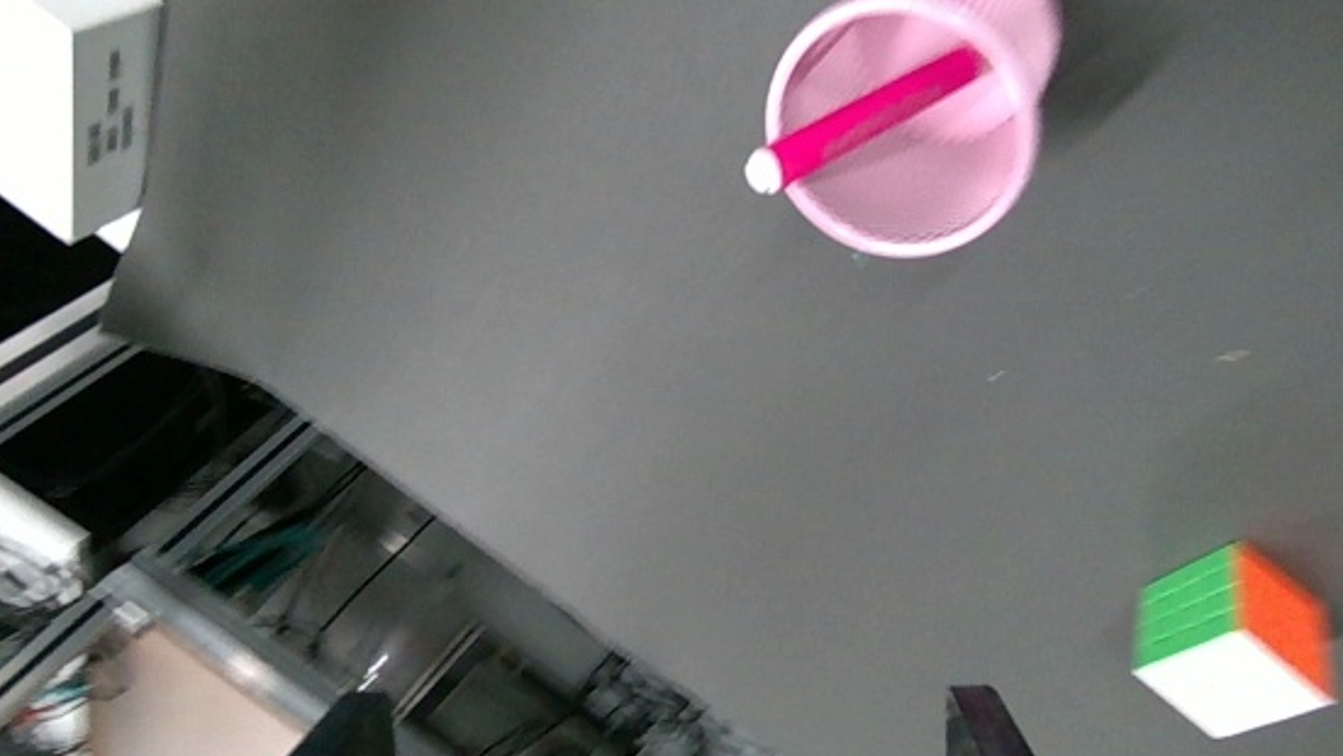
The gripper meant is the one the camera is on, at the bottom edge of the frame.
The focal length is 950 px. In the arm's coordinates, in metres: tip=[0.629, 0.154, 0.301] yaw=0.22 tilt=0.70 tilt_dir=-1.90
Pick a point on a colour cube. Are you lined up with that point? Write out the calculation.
Colour cube: pixel (1236, 640)
Where the gripper would land if lowered straight down: (977, 169)
Error right in the image ≈ 0.150 m
Error up in the image ≈ -0.212 m
Image right, in the arm's axes = (cos(yaw), sin(yaw)) = (cos(0.22), sin(0.22)) = (0.976, 0.218)
Image up, in the arm's axes = (-sin(yaw), cos(yaw)) = (-0.218, 0.976)
Move = error right × image right + error up × image up = 0.150 × (0.976, 0.218) + (-0.212) × (-0.218, 0.976) = (0.193, -0.174) m
New position = tip + move = (0.629, 0.154) + (0.193, -0.174) = (0.822, -0.020) m
Distance to move = √(0.193² + (-0.174)²) = 0.260 m
Lined up (within 0.02 m)? 0.260 ≥ 0.02, so no
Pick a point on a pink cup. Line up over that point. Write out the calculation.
Pink cup: pixel (922, 164)
Where the gripper would land if lowered straight down: (977, 169)
Error right in the image ≈ -0.024 m
Error up in the image ≈ -0.010 m
Image right, in the arm's axes = (cos(yaw), sin(yaw)) = (cos(0.22), sin(0.22)) = (0.976, 0.218)
Image up, in the arm's axes = (-sin(yaw), cos(yaw)) = (-0.218, 0.976)
Move = error right × image right + error up × image up = -0.024 × (0.976, 0.218) + (-0.010) × (-0.218, 0.976) = (-0.021, -0.015) m
New position = tip + move = (0.629, 0.154) + (-0.021, -0.015) = (0.608, 0.139) m
Distance to move = √((-0.021)² + (-0.015)²) = 0.026 m
Lined up before the move (within 0.02 m)? 0.026 ≥ 0.02, so no
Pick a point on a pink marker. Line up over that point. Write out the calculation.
Pink marker: pixel (873, 123)
Where the gripper would land if lowered straight down: (977, 169)
Error right in the image ≈ -0.031 m
Error up in the image ≈ 0.024 m
Image right, in the arm's axes = (cos(yaw), sin(yaw)) = (cos(0.22), sin(0.22)) = (0.976, 0.218)
Image up, in the arm's axes = (-sin(yaw), cos(yaw)) = (-0.218, 0.976)
Move = error right × image right + error up × image up = -0.031 × (0.976, 0.218) + 0.024 × (-0.218, 0.976) = (-0.035, 0.017) m
New position = tip + move = (0.629, 0.154) + (-0.035, 0.017) = (0.594, 0.171) m
Distance to move = √((-0.035)² + 0.017²) = 0.039 m
Lined up before the move (within 0.02 m)? 0.039 ≥ 0.02, so no
